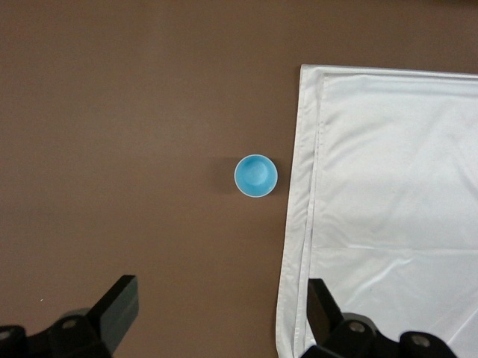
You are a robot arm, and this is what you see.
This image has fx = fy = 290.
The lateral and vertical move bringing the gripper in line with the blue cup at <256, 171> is 0.04 m to the right and 0.05 m up.
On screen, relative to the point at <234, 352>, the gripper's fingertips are higher.
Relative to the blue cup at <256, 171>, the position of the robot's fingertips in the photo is lower.
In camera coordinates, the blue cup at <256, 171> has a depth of 0.60 m.
